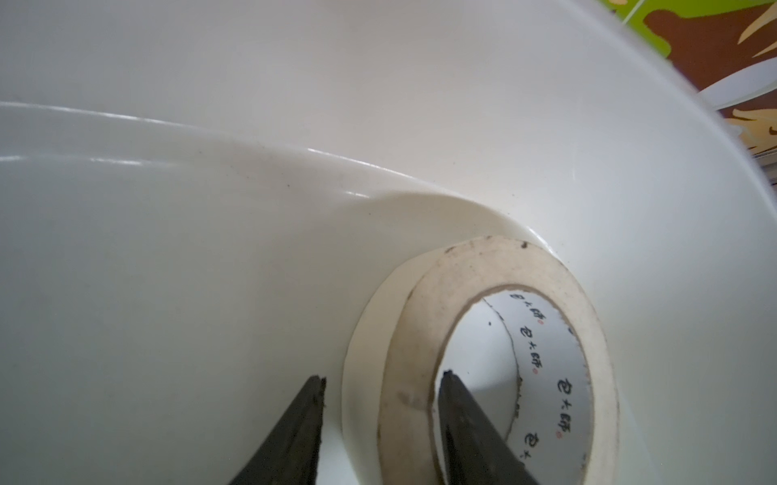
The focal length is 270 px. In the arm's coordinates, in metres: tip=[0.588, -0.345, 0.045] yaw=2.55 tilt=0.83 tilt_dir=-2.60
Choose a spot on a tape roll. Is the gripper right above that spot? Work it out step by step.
Tape roll: pixel (459, 297)
Spot straight below the gripper: (385, 392)
Error right in the picture ~ 0.021 m
Error up in the picture ~ 0.030 m
Picture right, in the arm's axes = (cos(yaw), sin(yaw)) = (cos(2.55), sin(2.55)) = (-0.830, 0.558)
Picture up, in the arm's axes = (-sin(yaw), cos(yaw)) = (-0.558, -0.830)
Move = error right * picture right + error up * picture up = 0.021 * (-0.830, 0.558) + 0.030 * (-0.558, -0.830) = (-0.034, -0.013) m
New position = tip + move = (0.588, -0.345) + (-0.034, -0.013) = (0.554, -0.358) m
Distance to move = sqrt((-0.034)**2 + (-0.013)**2) = 0.036 m
Lined up (within 0.02 m)? 0.036 >= 0.02, so no
